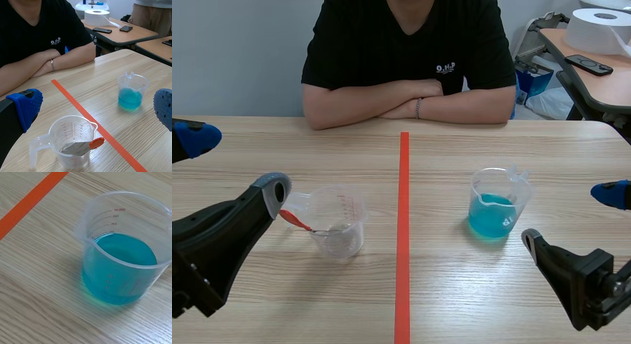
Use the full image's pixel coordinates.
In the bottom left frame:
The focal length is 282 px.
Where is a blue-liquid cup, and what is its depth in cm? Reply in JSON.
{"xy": [117, 265], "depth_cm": 24.1}
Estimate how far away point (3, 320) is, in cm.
29.1
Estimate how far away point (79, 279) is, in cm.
32.7
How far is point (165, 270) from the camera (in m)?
0.345
